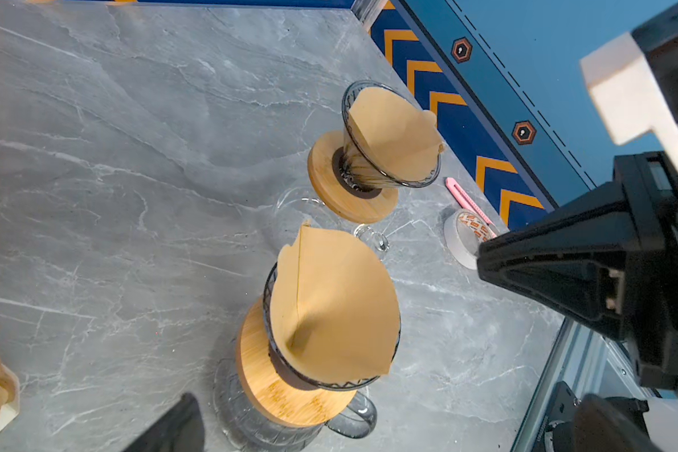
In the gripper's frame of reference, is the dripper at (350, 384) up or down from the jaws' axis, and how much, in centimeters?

Down 10.2 centimetres

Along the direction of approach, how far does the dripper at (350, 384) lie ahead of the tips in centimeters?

About 9.3 centimetres

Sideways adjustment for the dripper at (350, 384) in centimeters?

Left 2.2 centimetres

